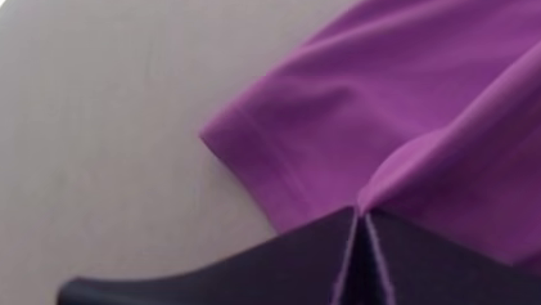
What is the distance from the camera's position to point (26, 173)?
0.273 m

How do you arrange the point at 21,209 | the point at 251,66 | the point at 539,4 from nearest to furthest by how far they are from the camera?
the point at 539,4
the point at 251,66
the point at 21,209

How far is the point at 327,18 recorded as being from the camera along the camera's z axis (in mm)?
214

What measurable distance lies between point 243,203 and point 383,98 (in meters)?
0.082

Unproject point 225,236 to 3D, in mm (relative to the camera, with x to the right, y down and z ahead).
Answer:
(-23, 40, 213)

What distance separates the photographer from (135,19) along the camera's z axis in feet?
0.851

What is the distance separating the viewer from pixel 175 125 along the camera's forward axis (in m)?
0.234

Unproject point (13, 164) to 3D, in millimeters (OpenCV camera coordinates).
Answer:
(-186, 13, 281)

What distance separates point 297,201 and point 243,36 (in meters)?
0.092

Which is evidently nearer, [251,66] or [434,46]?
[434,46]

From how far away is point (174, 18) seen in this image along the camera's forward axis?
248mm

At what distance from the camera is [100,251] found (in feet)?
0.785

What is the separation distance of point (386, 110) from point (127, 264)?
0.159 m

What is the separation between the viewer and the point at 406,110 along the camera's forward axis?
18.5cm

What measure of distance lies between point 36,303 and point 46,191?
7.5 centimetres

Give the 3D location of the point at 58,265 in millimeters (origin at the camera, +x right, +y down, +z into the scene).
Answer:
(-135, 72, 250)

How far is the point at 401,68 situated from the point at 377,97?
0.017m

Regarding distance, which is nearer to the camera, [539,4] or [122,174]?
[539,4]

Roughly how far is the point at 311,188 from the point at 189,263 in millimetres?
75

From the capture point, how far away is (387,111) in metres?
0.187

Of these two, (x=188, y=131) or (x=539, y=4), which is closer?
(x=539, y=4)

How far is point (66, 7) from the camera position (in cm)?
28.9

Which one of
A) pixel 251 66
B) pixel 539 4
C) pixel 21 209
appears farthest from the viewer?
pixel 21 209
